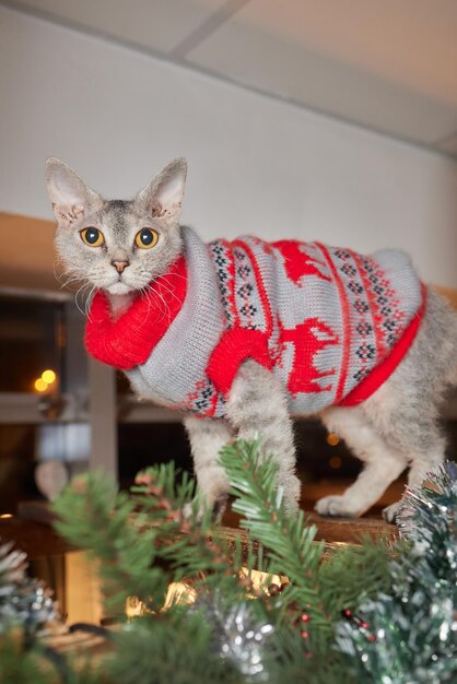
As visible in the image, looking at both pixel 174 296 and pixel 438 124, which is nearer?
pixel 174 296

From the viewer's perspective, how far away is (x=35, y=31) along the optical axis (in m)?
1.16

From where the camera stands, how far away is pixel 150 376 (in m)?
0.74

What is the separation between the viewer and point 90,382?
6.56 feet

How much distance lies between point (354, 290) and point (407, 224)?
0.92m

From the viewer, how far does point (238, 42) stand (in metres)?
1.26

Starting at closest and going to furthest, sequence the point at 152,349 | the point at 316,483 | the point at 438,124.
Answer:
the point at 152,349, the point at 438,124, the point at 316,483

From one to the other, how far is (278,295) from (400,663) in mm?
538

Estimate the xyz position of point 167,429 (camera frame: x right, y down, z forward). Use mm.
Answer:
(-201, 292, 2248)

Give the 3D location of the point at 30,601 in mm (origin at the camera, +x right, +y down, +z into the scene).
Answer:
(-97, 127, 330)

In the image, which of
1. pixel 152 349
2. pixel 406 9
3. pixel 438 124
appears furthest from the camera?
pixel 438 124

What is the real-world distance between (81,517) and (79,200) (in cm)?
55

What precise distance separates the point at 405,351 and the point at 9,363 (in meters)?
1.41

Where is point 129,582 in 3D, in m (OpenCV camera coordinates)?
(-0.05, 0.11, 0.32)

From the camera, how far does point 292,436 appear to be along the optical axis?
2.55 ft

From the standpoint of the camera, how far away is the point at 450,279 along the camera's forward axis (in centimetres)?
179

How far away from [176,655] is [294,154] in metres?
1.34

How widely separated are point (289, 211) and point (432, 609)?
1231 millimetres

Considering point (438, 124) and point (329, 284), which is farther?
point (438, 124)

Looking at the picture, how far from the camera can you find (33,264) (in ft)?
4.89

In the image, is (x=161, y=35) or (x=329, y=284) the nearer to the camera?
(x=329, y=284)

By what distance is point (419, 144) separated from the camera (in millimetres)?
1715

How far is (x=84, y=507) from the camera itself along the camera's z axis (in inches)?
11.5
